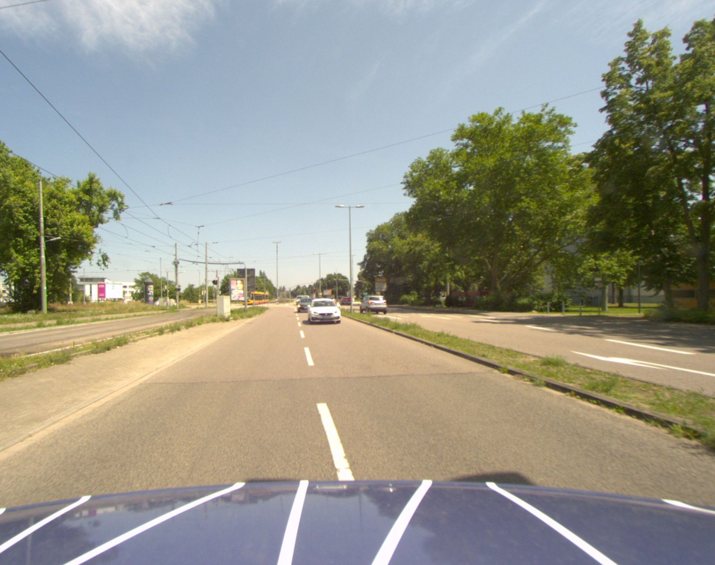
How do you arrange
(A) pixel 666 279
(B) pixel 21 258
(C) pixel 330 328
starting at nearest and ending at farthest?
(C) pixel 330 328 → (A) pixel 666 279 → (B) pixel 21 258

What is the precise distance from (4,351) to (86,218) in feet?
83.4

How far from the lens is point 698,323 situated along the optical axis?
66.0 feet

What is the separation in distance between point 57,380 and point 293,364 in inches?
201

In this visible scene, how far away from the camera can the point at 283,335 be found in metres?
15.9

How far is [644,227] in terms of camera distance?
2314 cm

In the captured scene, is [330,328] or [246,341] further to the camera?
[330,328]

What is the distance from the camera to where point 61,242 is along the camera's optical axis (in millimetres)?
28446

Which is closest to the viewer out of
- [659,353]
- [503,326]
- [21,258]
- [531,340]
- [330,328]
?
[659,353]

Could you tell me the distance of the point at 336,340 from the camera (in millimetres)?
13890

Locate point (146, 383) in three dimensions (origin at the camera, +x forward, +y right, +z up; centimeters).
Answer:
(674, -432, -206)

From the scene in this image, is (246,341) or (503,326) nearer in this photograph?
(246,341)

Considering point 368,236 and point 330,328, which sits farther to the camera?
point 368,236

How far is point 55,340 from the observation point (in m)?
12.5

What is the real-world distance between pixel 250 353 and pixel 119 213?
107 ft

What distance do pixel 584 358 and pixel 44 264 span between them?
1305 inches

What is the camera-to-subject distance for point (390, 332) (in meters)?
15.6

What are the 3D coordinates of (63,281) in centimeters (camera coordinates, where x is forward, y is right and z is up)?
(2906, -2650, 14)

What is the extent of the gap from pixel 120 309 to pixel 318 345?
3534 cm

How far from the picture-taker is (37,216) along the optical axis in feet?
89.2

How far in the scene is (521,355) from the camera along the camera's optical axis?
415 inches

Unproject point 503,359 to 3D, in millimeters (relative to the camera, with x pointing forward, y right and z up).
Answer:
(9363, 3399, -1889)

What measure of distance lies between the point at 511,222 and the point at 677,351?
2568 centimetres
